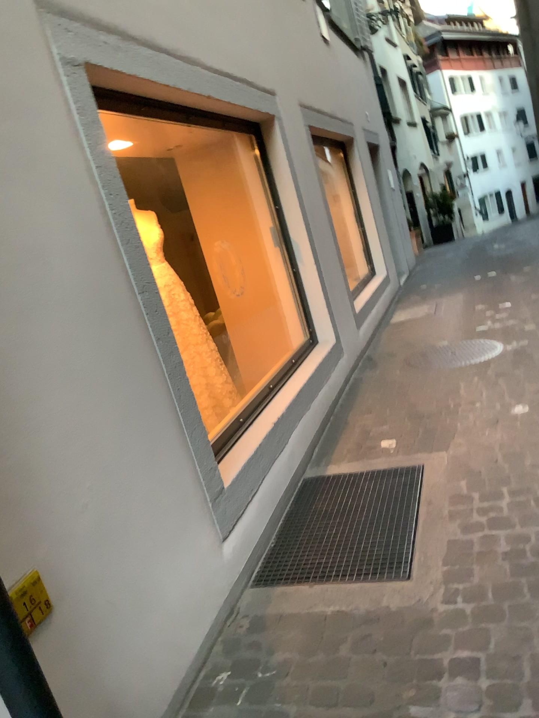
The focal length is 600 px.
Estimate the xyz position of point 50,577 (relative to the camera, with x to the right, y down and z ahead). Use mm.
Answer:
(-537, 559, 1479)

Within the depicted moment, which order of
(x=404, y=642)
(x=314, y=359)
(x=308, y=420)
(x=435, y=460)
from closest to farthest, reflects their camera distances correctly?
(x=404, y=642)
(x=435, y=460)
(x=308, y=420)
(x=314, y=359)

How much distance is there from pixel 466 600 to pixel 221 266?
10.3 feet

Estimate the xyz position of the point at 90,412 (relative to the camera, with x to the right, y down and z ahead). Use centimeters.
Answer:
(-52, 18, 175)

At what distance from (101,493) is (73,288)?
609 millimetres

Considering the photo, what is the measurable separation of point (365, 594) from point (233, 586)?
0.51 meters

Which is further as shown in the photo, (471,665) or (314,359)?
(314,359)

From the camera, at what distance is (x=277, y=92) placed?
452 centimetres

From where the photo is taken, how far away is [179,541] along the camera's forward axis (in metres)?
2.02

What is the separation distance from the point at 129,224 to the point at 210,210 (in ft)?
7.97

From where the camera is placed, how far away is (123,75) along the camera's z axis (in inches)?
95.3

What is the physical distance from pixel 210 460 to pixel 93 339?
2.66ft

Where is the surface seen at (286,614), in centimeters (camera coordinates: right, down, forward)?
(7, 95, 215)

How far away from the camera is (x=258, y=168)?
14.4 ft

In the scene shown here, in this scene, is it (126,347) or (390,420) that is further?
(390,420)

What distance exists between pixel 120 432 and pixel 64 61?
1.26 metres

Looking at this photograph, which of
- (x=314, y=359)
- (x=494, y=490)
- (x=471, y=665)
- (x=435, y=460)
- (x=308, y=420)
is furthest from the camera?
(x=314, y=359)

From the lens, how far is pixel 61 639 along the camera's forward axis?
1.47 m

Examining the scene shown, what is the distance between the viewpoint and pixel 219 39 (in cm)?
356

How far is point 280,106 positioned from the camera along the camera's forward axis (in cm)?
452

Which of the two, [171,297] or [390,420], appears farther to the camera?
[171,297]

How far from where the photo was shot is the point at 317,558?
2.44 meters

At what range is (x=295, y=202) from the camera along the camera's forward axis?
4.46m
